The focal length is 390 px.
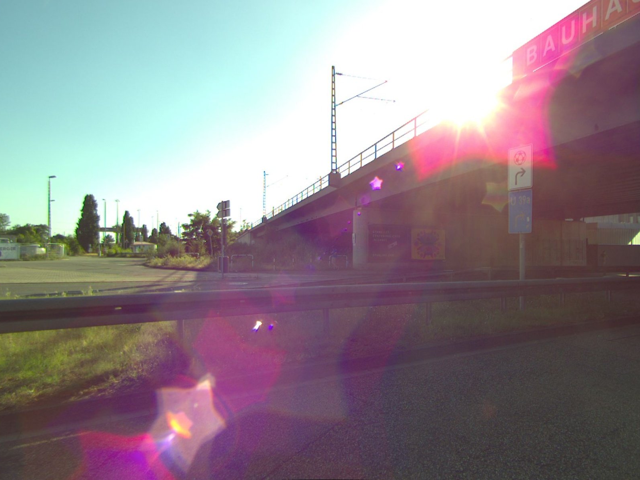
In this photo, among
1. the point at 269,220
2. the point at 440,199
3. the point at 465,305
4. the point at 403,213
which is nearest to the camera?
the point at 465,305

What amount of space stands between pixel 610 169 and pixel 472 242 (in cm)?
1758

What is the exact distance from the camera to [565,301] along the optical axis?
27.5 feet

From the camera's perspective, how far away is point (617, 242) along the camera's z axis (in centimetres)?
4469

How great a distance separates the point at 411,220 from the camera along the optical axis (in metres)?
32.4

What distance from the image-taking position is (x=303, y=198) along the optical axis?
41237 mm

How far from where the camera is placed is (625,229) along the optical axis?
45.3m

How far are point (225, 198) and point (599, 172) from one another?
18.1 metres

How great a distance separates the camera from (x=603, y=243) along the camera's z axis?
43.6m

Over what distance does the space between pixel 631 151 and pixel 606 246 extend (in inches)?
1420

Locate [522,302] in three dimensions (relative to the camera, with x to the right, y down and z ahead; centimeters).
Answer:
(465, 138, 891)

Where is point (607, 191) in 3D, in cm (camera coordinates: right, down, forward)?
(1855, -300, 2490)

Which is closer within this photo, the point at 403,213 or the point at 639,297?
the point at 639,297

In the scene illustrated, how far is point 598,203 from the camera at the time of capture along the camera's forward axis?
31.6 metres

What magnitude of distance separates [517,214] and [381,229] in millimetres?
15791

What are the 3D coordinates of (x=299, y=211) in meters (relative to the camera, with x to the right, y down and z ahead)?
(-2.60, -3.63, 51.89)

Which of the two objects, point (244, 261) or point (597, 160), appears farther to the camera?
point (244, 261)

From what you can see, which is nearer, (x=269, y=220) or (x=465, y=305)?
(x=465, y=305)

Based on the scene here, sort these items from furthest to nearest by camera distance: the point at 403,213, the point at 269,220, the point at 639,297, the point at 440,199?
1. the point at 269,220
2. the point at 403,213
3. the point at 440,199
4. the point at 639,297

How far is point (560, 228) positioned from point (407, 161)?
25578 millimetres

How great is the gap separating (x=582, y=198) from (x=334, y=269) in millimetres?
19388

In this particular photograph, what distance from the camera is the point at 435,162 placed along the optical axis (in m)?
20.8

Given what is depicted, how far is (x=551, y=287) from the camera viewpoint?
306 inches
